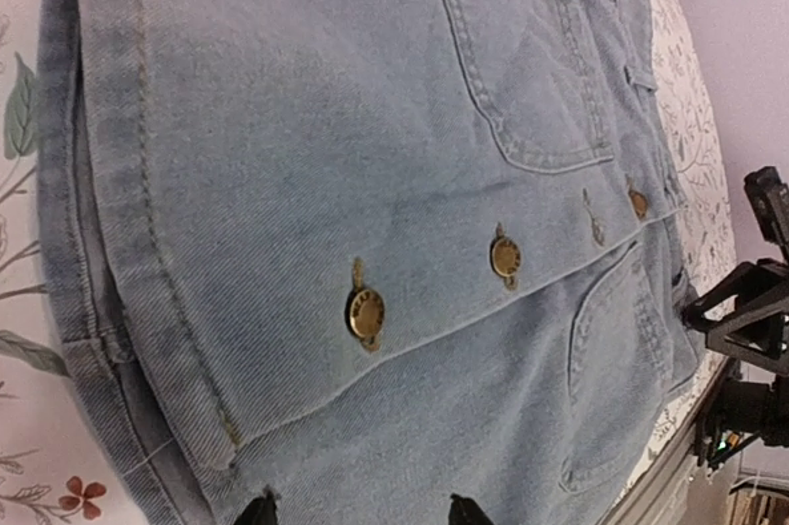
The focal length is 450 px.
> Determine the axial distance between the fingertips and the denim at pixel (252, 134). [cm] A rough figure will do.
8 centimetres
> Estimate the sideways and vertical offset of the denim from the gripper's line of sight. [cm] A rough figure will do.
Left by 3 centimetres; up by 7 centimetres
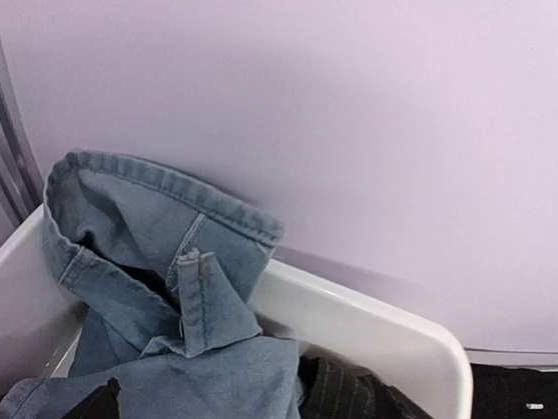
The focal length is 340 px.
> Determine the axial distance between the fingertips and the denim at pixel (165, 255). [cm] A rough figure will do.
12 centimetres
